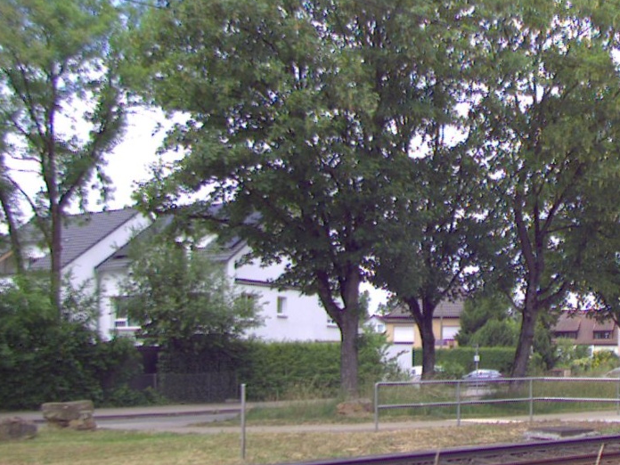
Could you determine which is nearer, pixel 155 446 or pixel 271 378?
pixel 155 446

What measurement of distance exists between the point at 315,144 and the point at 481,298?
32.5 feet

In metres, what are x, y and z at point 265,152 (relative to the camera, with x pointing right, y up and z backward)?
(-1.05, 1.90, -22.92)

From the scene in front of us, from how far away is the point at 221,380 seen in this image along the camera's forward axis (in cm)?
3869

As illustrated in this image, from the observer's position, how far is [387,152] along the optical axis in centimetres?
2434

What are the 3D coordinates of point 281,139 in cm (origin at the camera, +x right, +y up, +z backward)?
(-65, 224, -2311)

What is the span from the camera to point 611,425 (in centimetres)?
1696

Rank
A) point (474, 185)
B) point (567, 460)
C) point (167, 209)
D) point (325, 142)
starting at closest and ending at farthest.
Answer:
1. point (567, 460)
2. point (325, 142)
3. point (167, 209)
4. point (474, 185)

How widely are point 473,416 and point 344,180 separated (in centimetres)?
619

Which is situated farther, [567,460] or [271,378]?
[271,378]

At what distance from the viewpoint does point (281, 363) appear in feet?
137

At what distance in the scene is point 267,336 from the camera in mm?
47946

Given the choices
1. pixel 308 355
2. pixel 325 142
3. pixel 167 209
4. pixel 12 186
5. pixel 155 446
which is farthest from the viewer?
pixel 308 355

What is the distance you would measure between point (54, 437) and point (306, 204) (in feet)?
24.4

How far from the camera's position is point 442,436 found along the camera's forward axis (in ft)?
52.4

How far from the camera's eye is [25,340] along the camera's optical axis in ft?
104

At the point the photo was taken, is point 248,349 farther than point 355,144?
Yes

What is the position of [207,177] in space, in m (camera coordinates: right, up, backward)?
(-2.55, 1.32, -23.67)

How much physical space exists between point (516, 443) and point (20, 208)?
96.9ft

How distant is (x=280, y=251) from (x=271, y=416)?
13.4 ft

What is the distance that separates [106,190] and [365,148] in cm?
2580

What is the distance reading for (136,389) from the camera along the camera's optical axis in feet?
115

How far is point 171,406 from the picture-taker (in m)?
34.8
